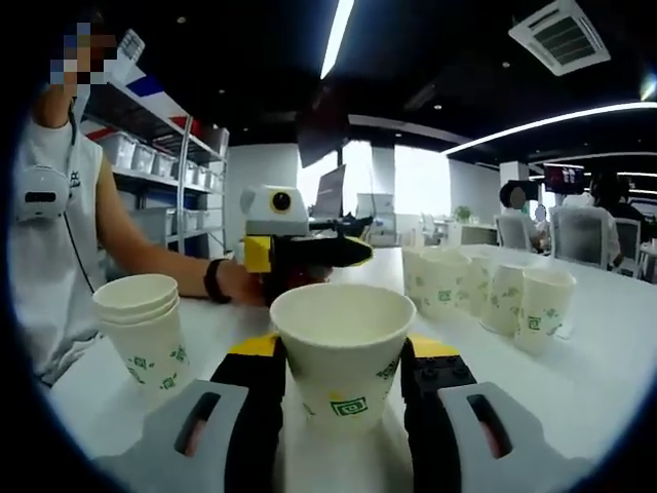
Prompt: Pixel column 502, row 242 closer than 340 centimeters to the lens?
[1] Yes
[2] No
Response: 1

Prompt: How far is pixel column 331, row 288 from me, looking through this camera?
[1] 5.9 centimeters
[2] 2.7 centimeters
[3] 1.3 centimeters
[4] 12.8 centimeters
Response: 4

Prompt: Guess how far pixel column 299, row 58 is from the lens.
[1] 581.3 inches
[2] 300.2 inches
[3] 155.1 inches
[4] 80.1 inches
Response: 4

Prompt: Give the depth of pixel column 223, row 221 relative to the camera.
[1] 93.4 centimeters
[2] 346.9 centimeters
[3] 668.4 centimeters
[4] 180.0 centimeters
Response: 2

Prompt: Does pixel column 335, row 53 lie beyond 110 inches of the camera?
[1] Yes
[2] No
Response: 2

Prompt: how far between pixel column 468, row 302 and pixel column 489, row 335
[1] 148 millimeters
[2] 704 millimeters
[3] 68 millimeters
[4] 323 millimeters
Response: 3

